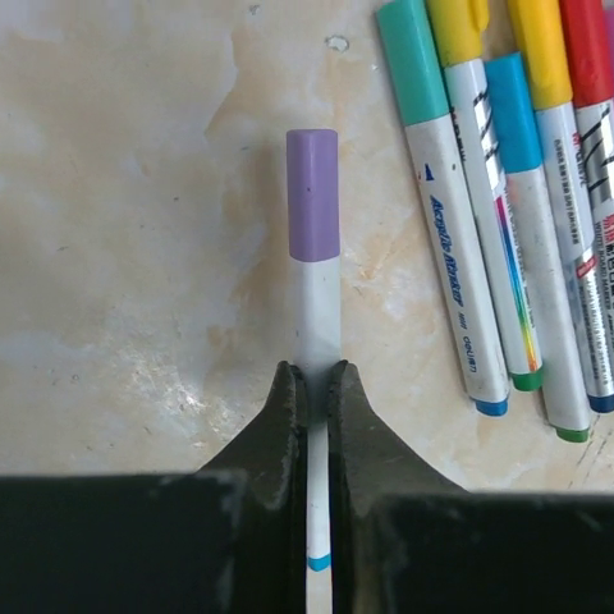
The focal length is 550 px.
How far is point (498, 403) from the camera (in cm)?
17.0
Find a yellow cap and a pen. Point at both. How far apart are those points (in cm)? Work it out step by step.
Yellow cap: pixel (545, 47), depth ≈ 14.2 cm
Pen: pixel (413, 35), depth ≈ 13.8 cm
Difference across the image ≈ 3.5 cm
Depth difference = 14.2 − 13.8 = 0.4 cm
Distance = √(difference across the image² + depth difference²) = √(3.5² + 0.4²) = 3.5 cm
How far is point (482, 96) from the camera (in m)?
0.14
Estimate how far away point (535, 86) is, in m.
0.15
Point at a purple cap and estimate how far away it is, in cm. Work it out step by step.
Position in the image: (311, 143)
Edge pixels: (311, 129), (314, 261)
Size in the image = √((314 − 311)² + (261 − 129)²) = 132 px
Actual size ≈ 3.0 cm
Depth = focal length × actual size / size in the image = 550 × 3.0 / 132 = 12.5 cm
